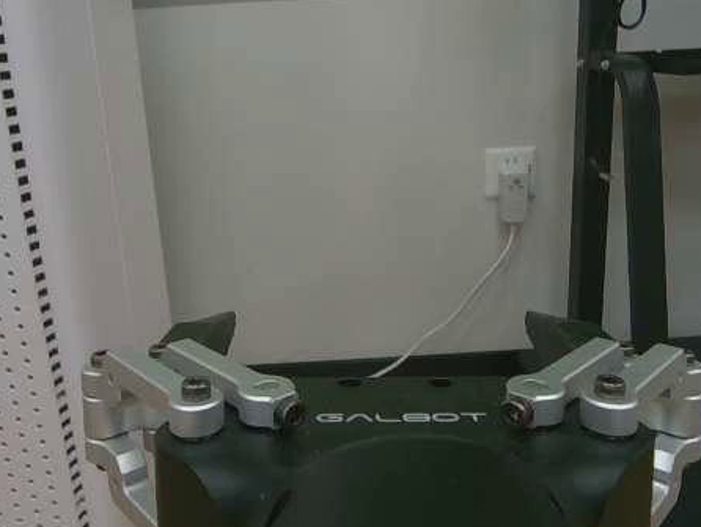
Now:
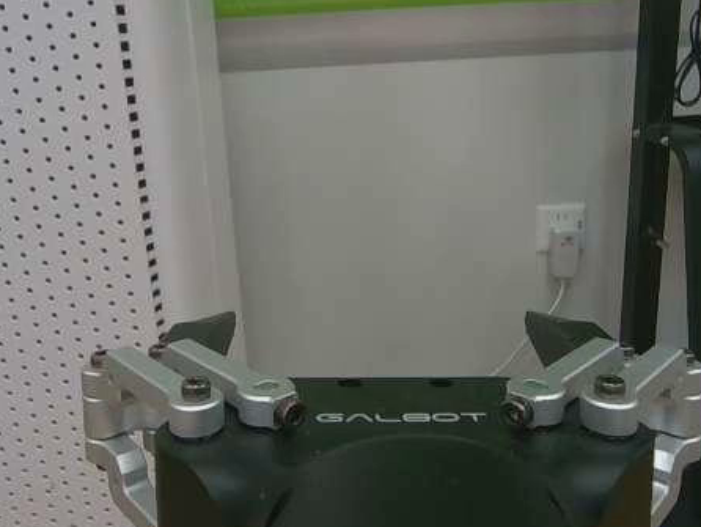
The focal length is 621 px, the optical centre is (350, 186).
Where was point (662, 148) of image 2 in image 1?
[604, 76]
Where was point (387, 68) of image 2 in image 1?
[326, 2]
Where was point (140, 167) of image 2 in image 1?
[4, 41]
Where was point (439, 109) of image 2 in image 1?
[381, 46]
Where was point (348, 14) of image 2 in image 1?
out of view
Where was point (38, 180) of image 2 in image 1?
out of view
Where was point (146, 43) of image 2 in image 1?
out of view
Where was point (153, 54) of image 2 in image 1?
out of view
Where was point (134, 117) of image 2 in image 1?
out of view
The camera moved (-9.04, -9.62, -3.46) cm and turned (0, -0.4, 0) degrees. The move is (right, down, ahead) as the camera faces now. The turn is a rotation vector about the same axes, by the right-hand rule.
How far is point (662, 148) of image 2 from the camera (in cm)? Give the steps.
In image 1: (604, 76)
Lens distortion: small
Without the rotation = (604, 76) rotated by (0, 0.4, 0) degrees = (609, 76)
Parallax in y = 76 − 148 = -72 px
Pixels from centre = 76 − 186 = -110 px
Depth = (focal length × move down − pixels from centre × move ahead) / parallax = (621 × (-9.62) − (-110) × (-3.46)) / (-72) = (-5974.02 − 380.6) / (-72) = -6354.62 / (-72) = 88.3 cm
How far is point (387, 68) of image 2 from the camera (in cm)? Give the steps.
In image 1: (326, 2)
Lens distortion: small
Without the rotation = (326, 2) rotated by (0, 0.4, 0) degrees = (330, 2)
Parallax in y = 2 − 68 = -66 px
Pixels from centre = 2 − 186 = -184 px
Depth = (focal length × move down − pixels from centre × move ahead) / parallax = (621 × (-9.62) − (-184) × (-3.46)) / (-66) = (-5974.02 − 636.64) / (-66) = -6610.66 / (-66) = 100.2 cm
